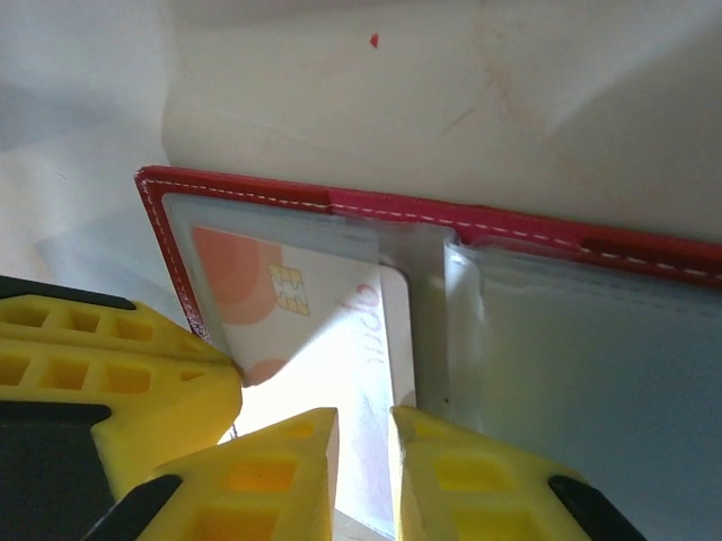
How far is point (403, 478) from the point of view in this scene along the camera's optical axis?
6.9 centimetres

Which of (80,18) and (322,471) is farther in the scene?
(80,18)

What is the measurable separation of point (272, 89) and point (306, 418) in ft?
0.201

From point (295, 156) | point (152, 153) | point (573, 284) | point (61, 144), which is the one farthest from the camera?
point (61, 144)

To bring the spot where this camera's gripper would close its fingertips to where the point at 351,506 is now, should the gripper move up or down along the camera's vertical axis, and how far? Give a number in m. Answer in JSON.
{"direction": "down", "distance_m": 0.037}

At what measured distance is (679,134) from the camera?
0.166 feet

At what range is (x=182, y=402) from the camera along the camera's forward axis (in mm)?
102

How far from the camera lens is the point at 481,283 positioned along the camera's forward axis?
0.071 m

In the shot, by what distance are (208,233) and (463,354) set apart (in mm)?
63

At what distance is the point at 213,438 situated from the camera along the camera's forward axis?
0.116 metres

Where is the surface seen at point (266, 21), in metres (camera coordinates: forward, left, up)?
(0.074, 0.016, 0.042)

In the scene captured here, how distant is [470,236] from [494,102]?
21 mm

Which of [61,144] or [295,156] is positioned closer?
[295,156]

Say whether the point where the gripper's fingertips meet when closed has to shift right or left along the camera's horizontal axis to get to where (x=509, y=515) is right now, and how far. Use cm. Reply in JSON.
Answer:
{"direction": "right", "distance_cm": 1.9}

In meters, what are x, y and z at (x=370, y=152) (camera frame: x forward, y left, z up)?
(0.075, -0.002, 0.020)

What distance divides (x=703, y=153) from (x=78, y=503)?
0.404 feet

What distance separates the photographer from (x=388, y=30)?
6.4 centimetres

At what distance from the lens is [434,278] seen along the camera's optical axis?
7.7cm

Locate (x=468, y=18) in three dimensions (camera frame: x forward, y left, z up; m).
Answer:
(0.057, -0.014, 0.033)

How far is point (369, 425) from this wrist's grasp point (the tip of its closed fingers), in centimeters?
1.1

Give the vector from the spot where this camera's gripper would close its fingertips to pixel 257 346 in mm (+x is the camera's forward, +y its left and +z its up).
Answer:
(20, 27, 14)

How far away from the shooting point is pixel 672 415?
6.5 centimetres

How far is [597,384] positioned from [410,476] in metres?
0.033

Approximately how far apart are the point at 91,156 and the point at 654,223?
0.467 feet

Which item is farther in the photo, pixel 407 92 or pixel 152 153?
pixel 152 153

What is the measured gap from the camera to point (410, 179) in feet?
0.242

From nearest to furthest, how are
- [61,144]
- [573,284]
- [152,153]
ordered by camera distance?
[573,284], [152,153], [61,144]
